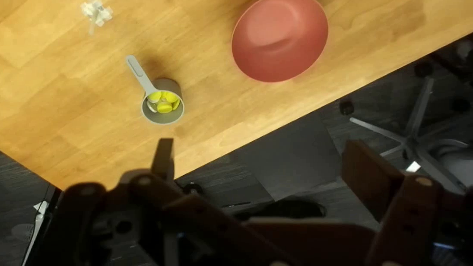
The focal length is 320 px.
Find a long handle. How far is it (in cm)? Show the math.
Position in the image: (132, 62)
Opposite edges: (127, 56), (152, 92)
Span in the image = sqrt((152 - 127)**2 + (92 - 56)**2) = 44 px
Physical span ~ 8.2 cm
Depth = focal length * physical span / span in the image = 320 * 8.2 / 44 = 59.6 cm
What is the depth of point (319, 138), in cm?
113.6
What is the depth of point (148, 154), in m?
0.788
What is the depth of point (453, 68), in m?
1.308
